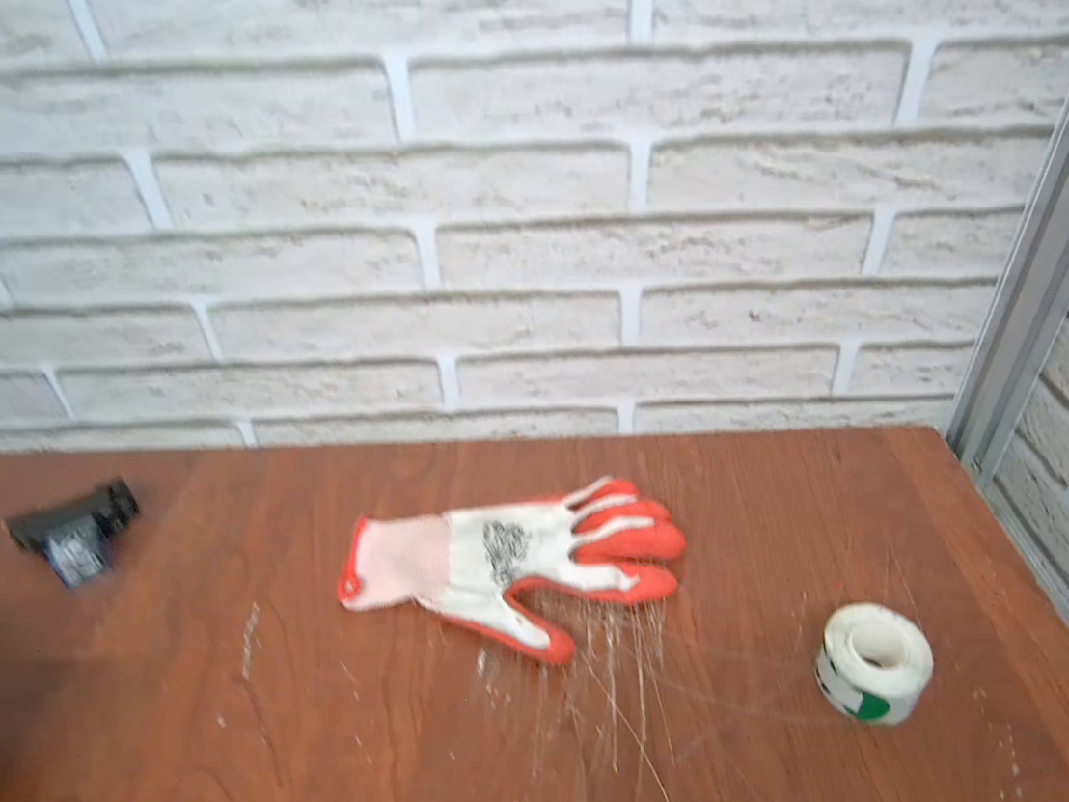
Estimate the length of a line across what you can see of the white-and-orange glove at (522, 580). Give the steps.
Physical span ~ 21.0 cm
Endpoints: (349, 609), (680, 554)
Span in pixels = sqrt((680 - 349)**2 + (609 - 554)**2) = 336 px
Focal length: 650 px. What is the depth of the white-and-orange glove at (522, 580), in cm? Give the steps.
Depth = focal length * physical span / span in pixels = 650 * 21.0 / 336 = 40.6 cm
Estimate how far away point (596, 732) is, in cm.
34.5
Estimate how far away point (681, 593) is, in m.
0.41
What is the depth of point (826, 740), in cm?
33.8
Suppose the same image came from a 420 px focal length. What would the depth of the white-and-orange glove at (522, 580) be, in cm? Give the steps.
Depth = focal length * physical span / span in pixels = 420 * 21.0 / 336 = 26.2 cm
